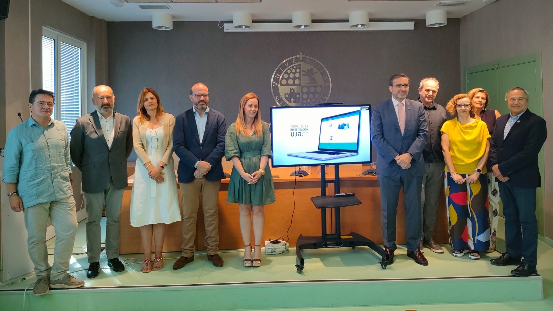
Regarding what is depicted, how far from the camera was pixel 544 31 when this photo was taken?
4.12 m

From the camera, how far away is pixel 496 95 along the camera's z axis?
509 centimetres

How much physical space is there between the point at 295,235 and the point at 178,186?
4.12ft

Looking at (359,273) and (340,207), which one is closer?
(359,273)

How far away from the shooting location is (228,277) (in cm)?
307

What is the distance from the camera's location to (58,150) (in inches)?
113

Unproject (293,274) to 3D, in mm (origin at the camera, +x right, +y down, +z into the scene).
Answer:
(135, 971, 3113)

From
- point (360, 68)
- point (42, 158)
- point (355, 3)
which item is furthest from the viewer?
point (360, 68)

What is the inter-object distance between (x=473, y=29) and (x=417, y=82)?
3.50 ft

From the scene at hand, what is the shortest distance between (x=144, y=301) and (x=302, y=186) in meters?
1.75

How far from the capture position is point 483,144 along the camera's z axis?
336cm

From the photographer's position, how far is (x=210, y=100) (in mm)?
6039

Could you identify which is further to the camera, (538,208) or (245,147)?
(538,208)

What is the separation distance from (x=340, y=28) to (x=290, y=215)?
3453mm

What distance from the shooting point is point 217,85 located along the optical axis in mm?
6062

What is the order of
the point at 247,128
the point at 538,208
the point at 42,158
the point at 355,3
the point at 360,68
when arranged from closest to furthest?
the point at 42,158, the point at 247,128, the point at 538,208, the point at 355,3, the point at 360,68

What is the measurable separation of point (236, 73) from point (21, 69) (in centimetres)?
315

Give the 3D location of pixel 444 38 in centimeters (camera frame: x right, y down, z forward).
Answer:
(266, -186, 609)

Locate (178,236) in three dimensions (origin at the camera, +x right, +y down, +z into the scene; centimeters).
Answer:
(-94, 78, 370)

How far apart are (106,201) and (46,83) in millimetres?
2237

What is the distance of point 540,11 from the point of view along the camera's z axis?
13.7ft

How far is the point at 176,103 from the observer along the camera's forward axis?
607 centimetres
